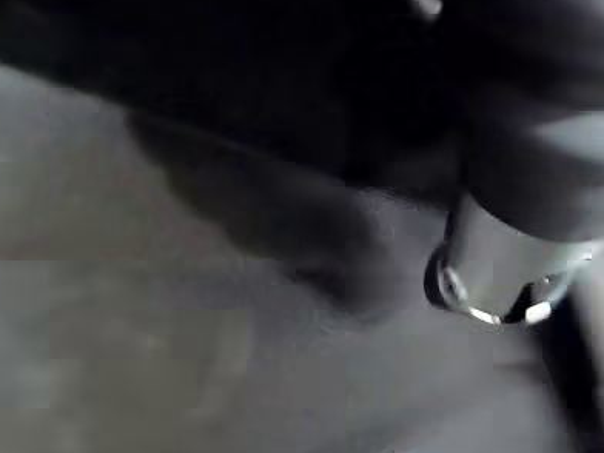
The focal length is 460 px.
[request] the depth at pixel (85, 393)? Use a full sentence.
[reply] The range from the camera to pixel (85, 393) is 3.7 in.
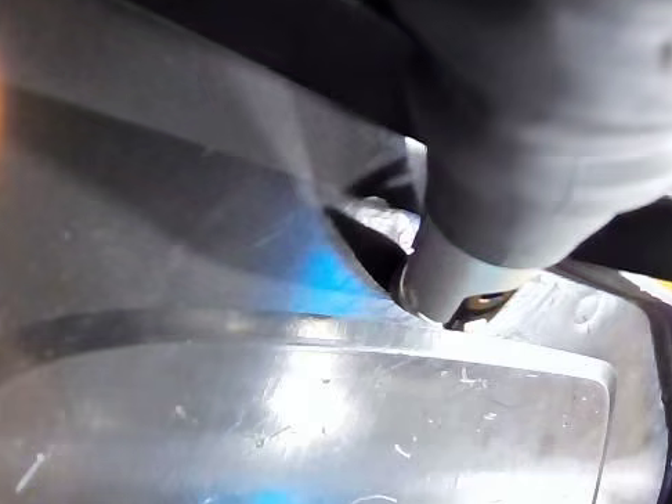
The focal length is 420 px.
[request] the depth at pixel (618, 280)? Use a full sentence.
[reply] The range from the camera to pixel (618, 280) is 5.4 in.
